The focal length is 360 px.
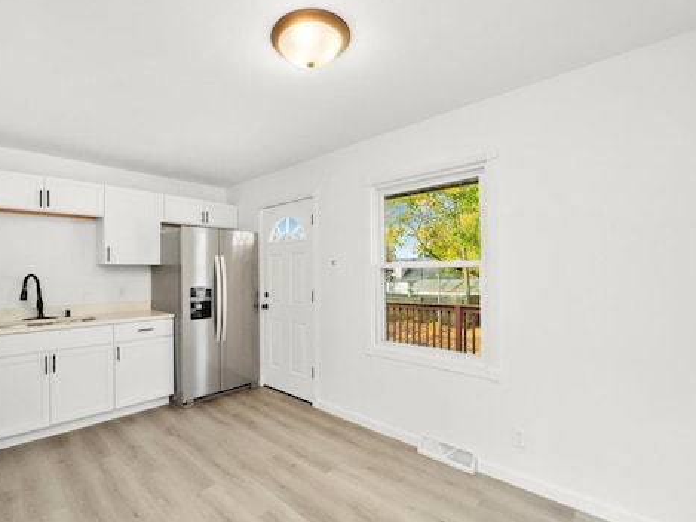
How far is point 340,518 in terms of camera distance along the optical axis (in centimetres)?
197

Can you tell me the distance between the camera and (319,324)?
356 cm

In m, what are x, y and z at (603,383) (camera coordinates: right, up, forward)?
(1.39, -0.69, 2.15)

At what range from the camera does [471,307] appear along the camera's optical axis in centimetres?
288

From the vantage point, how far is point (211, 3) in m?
1.54

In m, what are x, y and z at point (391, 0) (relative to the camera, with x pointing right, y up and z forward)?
(0.17, 1.12, 1.62)

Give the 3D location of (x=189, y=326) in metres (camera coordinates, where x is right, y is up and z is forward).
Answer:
(-1.66, -0.69, 3.56)

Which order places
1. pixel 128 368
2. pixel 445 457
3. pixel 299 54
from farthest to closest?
pixel 128 368, pixel 445 457, pixel 299 54

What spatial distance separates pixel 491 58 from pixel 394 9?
739 millimetres

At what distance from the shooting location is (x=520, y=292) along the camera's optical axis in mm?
2449

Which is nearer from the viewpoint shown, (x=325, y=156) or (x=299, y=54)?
(x=299, y=54)

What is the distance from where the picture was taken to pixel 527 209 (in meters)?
2.43

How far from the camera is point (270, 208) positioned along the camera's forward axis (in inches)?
164

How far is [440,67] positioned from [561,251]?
1.30 m

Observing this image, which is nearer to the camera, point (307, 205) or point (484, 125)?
point (484, 125)

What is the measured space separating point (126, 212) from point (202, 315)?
131 cm

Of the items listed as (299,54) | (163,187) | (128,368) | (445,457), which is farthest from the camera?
(163,187)

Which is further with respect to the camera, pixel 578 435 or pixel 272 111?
pixel 272 111

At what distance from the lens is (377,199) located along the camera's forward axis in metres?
3.24

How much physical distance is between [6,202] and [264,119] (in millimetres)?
2306

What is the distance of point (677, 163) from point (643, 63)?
1.87 ft

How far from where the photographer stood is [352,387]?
3293mm

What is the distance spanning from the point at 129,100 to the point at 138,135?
0.66 m
